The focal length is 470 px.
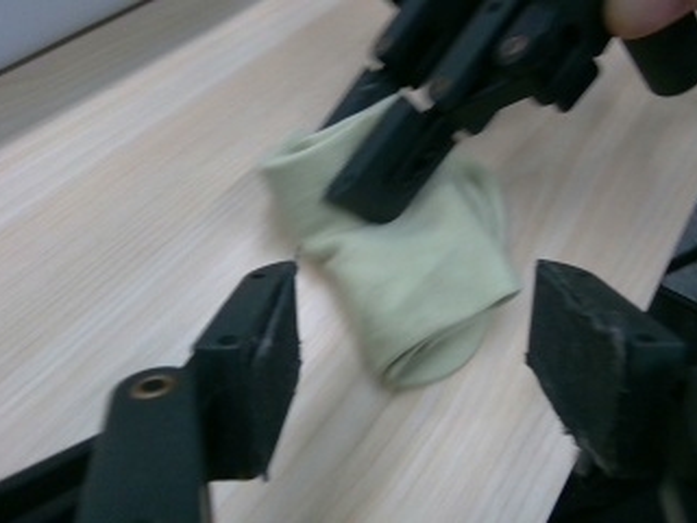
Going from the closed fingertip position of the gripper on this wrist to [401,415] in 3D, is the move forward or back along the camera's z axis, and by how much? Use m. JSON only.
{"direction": "forward", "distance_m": 0.032}

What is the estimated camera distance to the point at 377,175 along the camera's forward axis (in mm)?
145

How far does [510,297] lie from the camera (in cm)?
15.3

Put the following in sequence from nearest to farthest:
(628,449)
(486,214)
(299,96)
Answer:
(628,449), (486,214), (299,96)

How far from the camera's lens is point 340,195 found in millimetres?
147

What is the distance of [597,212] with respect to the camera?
0.193 metres

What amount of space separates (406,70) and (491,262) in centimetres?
6.9

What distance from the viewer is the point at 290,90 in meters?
0.207

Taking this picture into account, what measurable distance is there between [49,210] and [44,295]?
3.2 cm

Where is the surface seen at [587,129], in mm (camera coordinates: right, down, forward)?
(114, -63, 217)

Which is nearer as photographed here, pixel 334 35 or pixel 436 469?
pixel 436 469

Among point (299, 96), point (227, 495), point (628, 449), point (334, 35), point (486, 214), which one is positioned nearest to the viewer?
point (628, 449)

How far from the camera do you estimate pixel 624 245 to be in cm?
18.6

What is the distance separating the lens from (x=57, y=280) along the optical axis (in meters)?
0.155

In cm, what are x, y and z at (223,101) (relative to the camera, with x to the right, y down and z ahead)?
(-5.2, -6.7, 20.0)

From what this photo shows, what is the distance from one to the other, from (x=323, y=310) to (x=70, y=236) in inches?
3.45

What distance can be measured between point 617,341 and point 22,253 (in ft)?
0.561

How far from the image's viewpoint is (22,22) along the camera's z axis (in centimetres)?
18.3

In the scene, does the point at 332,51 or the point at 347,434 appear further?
the point at 332,51

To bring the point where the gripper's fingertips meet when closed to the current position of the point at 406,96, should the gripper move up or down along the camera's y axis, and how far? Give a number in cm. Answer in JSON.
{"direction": "up", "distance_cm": 5.6}

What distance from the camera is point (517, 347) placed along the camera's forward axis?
0.159 m

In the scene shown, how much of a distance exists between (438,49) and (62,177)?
13.8 centimetres

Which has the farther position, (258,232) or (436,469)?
(258,232)

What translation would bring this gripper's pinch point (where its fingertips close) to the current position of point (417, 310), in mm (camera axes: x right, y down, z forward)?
(5, 8, 34)

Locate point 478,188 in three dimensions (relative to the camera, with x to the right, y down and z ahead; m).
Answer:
(0.049, -0.028, 0.176)

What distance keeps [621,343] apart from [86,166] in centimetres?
18.0

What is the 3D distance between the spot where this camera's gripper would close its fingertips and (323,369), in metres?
0.052
